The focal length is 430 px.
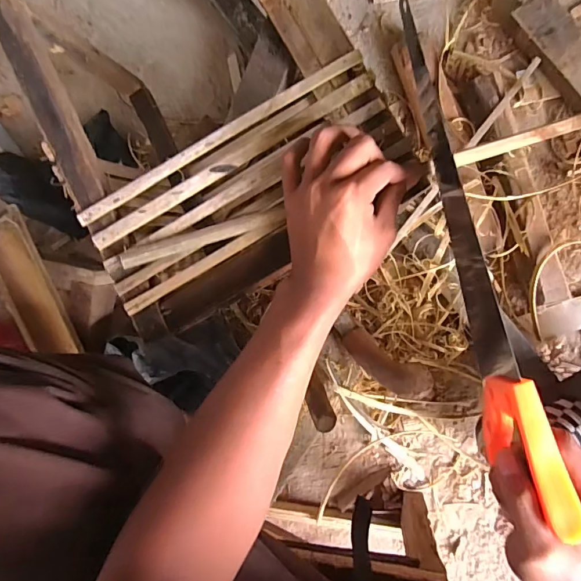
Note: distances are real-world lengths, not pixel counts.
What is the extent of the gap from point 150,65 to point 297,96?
1.807 ft

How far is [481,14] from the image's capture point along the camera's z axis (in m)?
0.685

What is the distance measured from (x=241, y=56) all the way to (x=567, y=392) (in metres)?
0.753

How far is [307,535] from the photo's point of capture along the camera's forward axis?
0.712 m

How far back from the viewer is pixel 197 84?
0.774 metres

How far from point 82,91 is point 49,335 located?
0.457m

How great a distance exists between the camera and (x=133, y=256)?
0.401 metres

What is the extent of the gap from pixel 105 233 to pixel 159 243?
5.4 centimetres

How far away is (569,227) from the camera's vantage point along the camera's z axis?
0.657 metres

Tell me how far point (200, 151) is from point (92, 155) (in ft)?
0.371

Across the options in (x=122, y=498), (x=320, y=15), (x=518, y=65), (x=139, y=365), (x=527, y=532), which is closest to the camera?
(x=527, y=532)

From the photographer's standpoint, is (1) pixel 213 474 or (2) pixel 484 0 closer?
(1) pixel 213 474

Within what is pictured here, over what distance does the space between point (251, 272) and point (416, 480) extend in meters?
0.479

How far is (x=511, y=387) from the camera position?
0.284 m

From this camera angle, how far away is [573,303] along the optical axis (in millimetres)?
647

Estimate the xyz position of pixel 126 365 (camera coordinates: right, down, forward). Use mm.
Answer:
(-205, 94, 554)

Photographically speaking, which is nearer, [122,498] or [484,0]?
[122,498]

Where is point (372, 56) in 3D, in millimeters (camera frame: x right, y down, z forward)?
(142, -404, 725)

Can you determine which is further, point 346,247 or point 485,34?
point 485,34

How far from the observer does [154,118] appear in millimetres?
659

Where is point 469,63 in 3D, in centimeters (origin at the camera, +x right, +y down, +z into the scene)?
(29.7, -37.7, 68.8)

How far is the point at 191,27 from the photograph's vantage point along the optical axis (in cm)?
78.7

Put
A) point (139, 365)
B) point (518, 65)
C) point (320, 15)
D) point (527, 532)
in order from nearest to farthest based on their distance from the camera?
point (527, 532)
point (320, 15)
point (139, 365)
point (518, 65)
